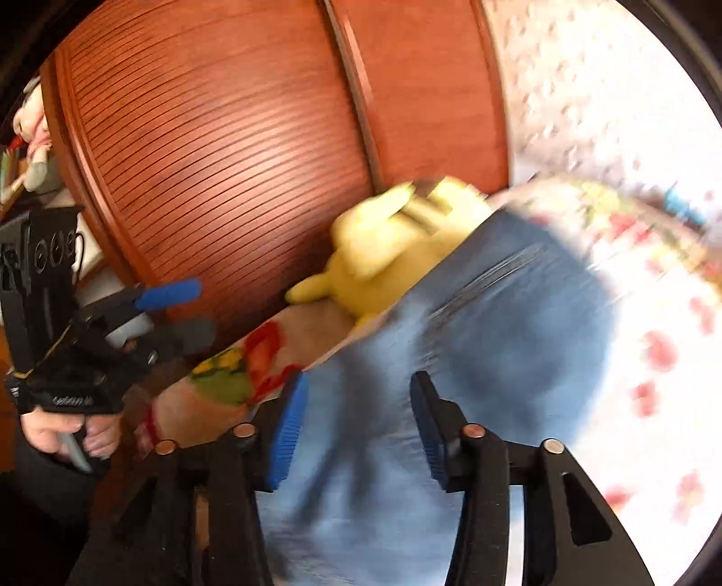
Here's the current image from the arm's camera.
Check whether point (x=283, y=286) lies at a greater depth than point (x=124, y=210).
Yep

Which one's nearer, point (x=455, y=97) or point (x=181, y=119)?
Point (x=181, y=119)

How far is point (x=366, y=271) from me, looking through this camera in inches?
About 20.6 inches

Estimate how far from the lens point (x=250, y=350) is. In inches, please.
About 24.6 inches

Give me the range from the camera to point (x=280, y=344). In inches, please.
About 25.2 inches

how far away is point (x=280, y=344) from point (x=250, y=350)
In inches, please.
About 3.0 inches

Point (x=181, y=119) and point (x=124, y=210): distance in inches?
About 8.9 inches

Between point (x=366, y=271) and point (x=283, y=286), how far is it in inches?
About 12.4 inches

